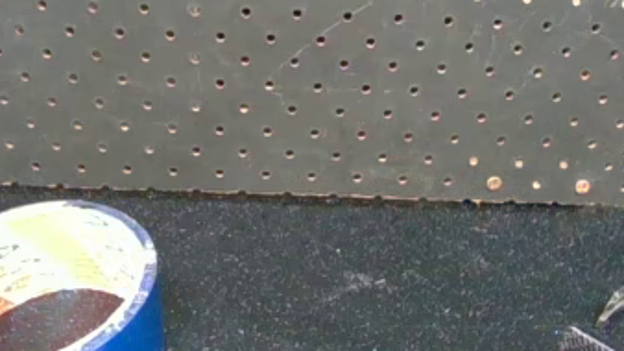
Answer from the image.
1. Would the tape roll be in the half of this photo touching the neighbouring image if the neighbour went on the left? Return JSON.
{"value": "yes"}
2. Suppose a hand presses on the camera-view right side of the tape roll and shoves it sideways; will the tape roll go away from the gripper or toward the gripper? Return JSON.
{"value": "away from the gripper"}
